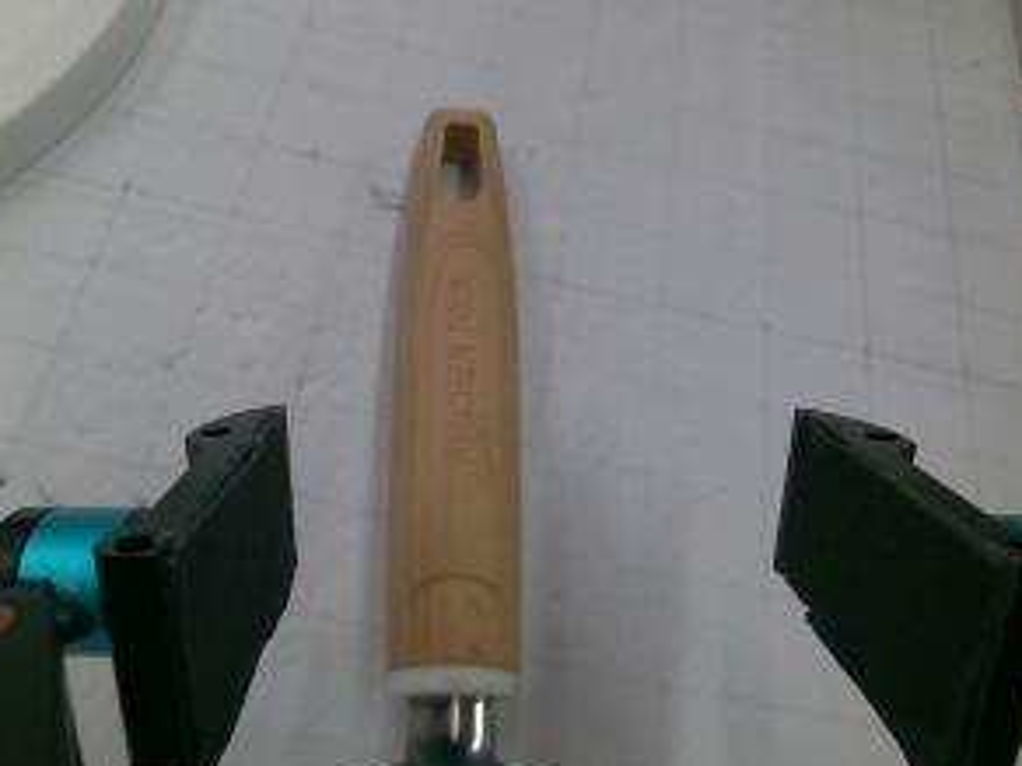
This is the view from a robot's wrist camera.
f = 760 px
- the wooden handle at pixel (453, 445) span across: 2.2cm.
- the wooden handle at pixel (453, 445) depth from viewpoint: 12.8cm.
